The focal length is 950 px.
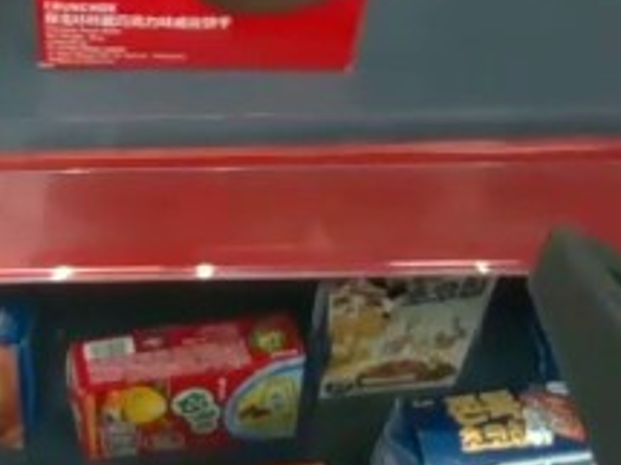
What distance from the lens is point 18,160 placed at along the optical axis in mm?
264

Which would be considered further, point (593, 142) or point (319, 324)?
point (319, 324)

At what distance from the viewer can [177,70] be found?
291mm

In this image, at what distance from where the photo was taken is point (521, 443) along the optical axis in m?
0.502

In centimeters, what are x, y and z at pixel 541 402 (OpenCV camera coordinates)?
(11.6, 8.9, 52.3)

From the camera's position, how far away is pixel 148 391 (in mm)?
566

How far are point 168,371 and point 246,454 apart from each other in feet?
0.295

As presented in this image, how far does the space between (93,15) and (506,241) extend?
0.460ft

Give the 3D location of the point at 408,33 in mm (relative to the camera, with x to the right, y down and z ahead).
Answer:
(29, -62, 317)

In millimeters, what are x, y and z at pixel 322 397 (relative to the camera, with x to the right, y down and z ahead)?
(6, 109, 638)

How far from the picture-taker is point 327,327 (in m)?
0.595

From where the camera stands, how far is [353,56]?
30.0 cm

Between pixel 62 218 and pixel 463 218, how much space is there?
0.389 feet

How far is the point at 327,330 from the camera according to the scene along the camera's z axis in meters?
0.597

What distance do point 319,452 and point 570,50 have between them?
367 millimetres

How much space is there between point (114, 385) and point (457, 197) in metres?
0.323

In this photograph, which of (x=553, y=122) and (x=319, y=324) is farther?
(x=319, y=324)

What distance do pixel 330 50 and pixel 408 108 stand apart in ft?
0.095

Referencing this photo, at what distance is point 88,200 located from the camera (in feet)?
0.890

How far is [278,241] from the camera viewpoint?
28.9cm
